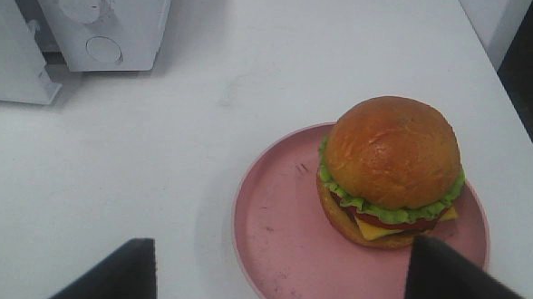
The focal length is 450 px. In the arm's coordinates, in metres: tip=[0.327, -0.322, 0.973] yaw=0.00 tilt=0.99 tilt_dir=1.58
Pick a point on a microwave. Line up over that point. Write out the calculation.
Microwave: pixel (92, 6)
Going straight down, the gripper lands: below the picture
Error right in the picture ≈ -0.174 m
Error up in the picture ≈ 0.321 m
Picture right, in the arm's axes = (cos(yaw), sin(yaw)) = (cos(0.00), sin(0.00)) = (1.000, 0.000)
Picture up, in the arm's axes = (-sin(yaw), cos(yaw)) = (0.000, 1.000)
Move = error right × picture right + error up × picture up = -0.174 × (1.000, 0.000) + 0.321 × (0.000, 1.000) = (-0.174, 0.321) m
Goal = tip + move = (0.327, -0.322) + (-0.174, 0.321) = (0.153, -0.001) m
Distance to move = √((-0.174)² + 0.321²) = 0.365 m
Lined up before the move (within 0.02 m)? 0.365 ≥ 0.02, so no
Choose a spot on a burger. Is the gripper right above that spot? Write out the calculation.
Burger: pixel (392, 170)
Going straight down, the gripper lands: below the picture
Error right in the picture ≈ 0.084 m
Error up in the picture ≈ 0.134 m
Picture right, in the arm's axes = (cos(yaw), sin(yaw)) = (cos(0.00), sin(0.00)) = (1.000, 0.000)
Picture up, in the arm's axes = (-sin(yaw), cos(yaw)) = (0.000, 1.000)
Move = error right × picture right + error up × picture up = 0.084 × (1.000, 0.000) + 0.134 × (0.000, 1.000) = (0.084, 0.134) m
Goal = tip + move = (0.327, -0.322) + (0.084, 0.134) = (0.411, -0.188) m
Distance to move = √(0.084² + 0.134²) = 0.158 m
Lined up (within 0.02 m)? 0.158 ≥ 0.02, so no
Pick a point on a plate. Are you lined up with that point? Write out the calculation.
Plate: pixel (281, 252)
Going straight down, the gripper lands: below the picture
Error right in the picture ≈ 0.006 m
Error up in the picture ≈ 0.110 m
Picture right, in the arm's axes = (cos(yaw), sin(yaw)) = (cos(0.00), sin(0.00)) = (1.000, 0.000)
Picture up, in the arm's axes = (-sin(yaw), cos(yaw)) = (0.000, 1.000)
Move = error right × picture right + error up × picture up = 0.006 × (1.000, 0.000) + 0.110 × (0.000, 1.000) = (0.006, 0.110) m
Goal = tip + move = (0.327, -0.322) + (0.006, 0.110) = (0.333, -0.212) m
Distance to move = √(0.006² + 0.110²) = 0.110 m
Lined up (within 0.02 m)? 0.110 ≥ 0.02, so no
